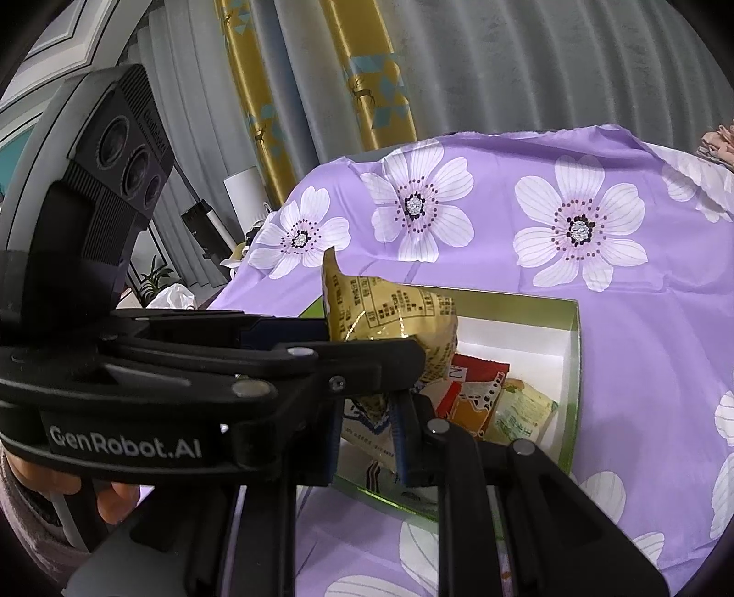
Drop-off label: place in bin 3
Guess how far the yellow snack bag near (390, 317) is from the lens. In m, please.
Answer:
~0.106 m
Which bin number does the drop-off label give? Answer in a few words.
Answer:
Bin 3
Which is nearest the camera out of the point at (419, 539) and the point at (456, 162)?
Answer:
the point at (419, 539)
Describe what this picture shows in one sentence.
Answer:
A black gripper holds a shiny gold packet over an open box of other packets, set against a purple cloth with white flowers.
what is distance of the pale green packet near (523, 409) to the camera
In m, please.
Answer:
~0.178 m
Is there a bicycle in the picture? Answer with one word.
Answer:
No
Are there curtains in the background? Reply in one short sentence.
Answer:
Yes, there are curtains in the background.
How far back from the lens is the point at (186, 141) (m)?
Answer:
~1.176 m
